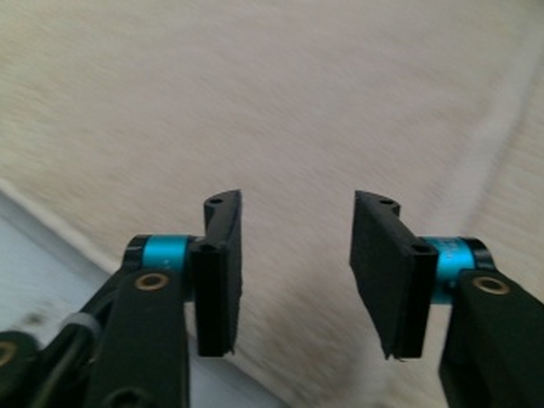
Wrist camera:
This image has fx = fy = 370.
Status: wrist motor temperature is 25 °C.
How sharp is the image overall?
It is somewhat blurry and grainy.
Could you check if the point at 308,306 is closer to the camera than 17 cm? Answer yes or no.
yes
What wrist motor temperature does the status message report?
The reported wrist motor temperature is 25 °C.
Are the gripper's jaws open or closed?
They are open.
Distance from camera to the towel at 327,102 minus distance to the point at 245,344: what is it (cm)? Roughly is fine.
7
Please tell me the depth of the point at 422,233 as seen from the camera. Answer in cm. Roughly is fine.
15
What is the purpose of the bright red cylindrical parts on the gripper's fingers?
The cylindrical parts are blue, not red; their purpose is not evident.
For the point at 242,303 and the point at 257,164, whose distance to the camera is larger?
point at 257,164
